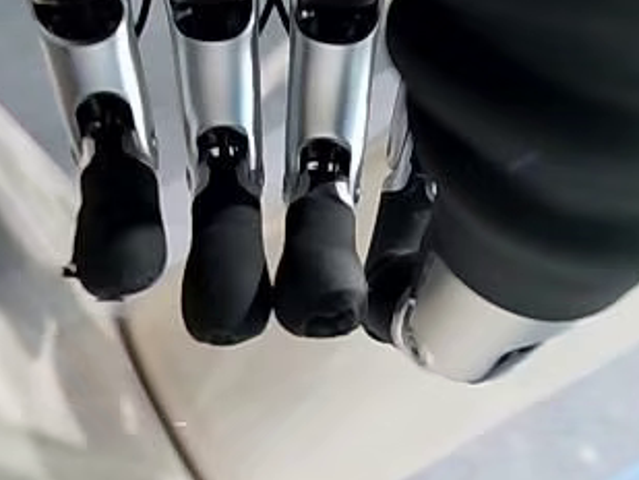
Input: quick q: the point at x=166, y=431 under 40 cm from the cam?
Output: yes
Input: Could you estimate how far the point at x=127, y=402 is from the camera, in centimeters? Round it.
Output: The depth is 16 cm.
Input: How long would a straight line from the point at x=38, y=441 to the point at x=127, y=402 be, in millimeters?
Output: About 93 mm apart.
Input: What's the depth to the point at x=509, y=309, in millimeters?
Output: Around 90 mm.
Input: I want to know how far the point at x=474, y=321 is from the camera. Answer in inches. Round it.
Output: Close to 4 in.
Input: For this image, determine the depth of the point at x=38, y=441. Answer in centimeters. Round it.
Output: Close to 7 cm.
